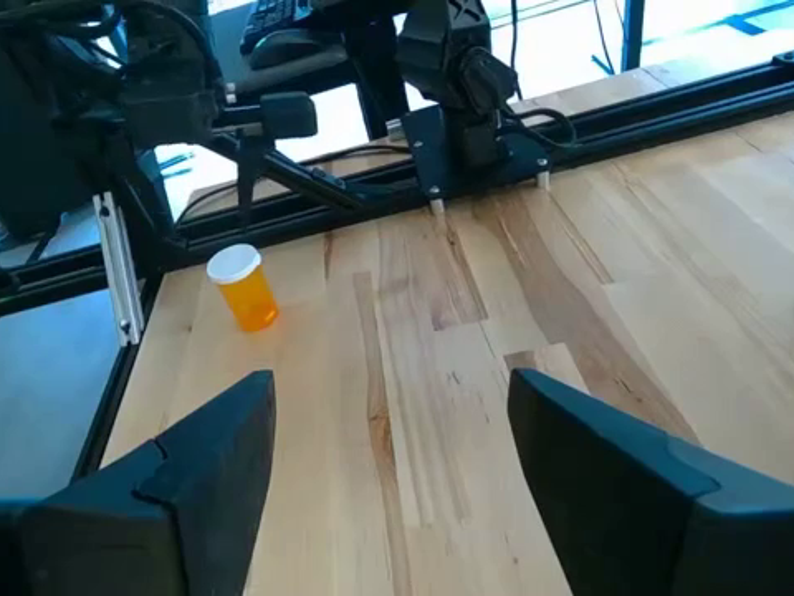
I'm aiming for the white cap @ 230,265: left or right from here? left
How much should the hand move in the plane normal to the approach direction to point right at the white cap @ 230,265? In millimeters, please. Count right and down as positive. [-109, 75]
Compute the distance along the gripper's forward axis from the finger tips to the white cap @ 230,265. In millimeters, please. 330
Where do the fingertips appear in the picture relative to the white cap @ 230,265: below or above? below
